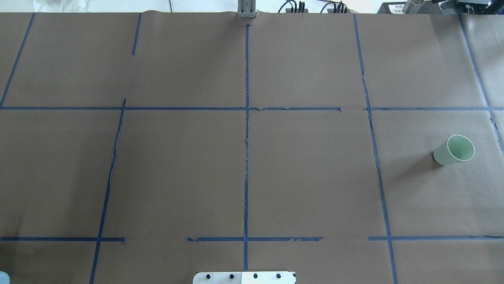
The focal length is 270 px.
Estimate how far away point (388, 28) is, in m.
1.021
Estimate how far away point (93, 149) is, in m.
0.848
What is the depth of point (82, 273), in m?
0.719
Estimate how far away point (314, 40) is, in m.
0.995
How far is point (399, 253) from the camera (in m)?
0.748
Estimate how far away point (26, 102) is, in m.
0.898
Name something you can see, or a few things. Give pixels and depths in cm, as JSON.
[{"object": "aluminium frame post", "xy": [246, 8], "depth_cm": 98.9}, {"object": "metal cup", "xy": [412, 6], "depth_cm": 106.8}]
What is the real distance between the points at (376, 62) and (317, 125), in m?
0.338
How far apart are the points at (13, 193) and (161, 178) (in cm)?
42.3
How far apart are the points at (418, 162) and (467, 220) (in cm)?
20.2
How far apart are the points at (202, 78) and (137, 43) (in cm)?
28.2
